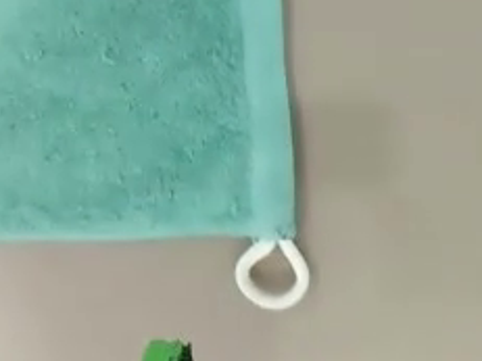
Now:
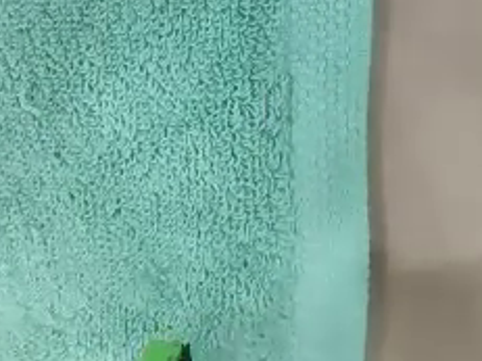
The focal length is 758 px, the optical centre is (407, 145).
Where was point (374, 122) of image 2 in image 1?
[287, 53]
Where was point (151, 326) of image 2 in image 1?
[175, 178]
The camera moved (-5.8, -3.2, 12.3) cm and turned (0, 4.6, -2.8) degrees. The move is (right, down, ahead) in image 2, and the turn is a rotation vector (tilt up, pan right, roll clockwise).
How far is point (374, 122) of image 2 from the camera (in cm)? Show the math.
Match in image 1: (287, 53)
Lens distortion: small
Without the rotation = (287, 53) rotated by (0, -4.6, 2.8) degrees = (228, 44)
Shift in x = 228 - 374 = -146 px
Pixels from centre = 228 - 407 = -179 px
Depth = (focal length × move right - pixels from centre × move ahead) / shift = (758 × (-5.8) - (-179) × 12.3) / (-146) = (-4396.4 - (-2201.7)) / (-146) = -2194.7 / (-146) = 15.0 cm
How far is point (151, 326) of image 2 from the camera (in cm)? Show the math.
Match in image 1: (175, 178)
Lens distortion: too large to triangulate
Estimated depth ≈ 15.9 cm
